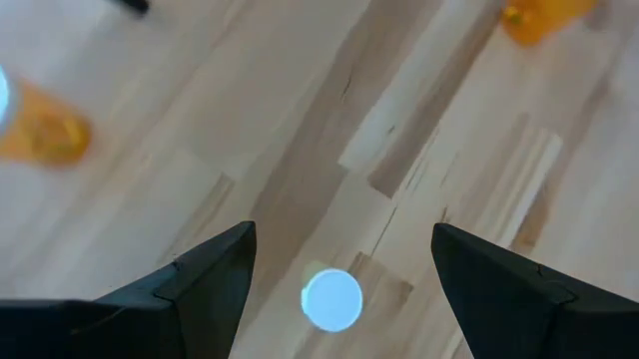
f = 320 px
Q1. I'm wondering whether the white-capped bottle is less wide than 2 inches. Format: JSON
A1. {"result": true}

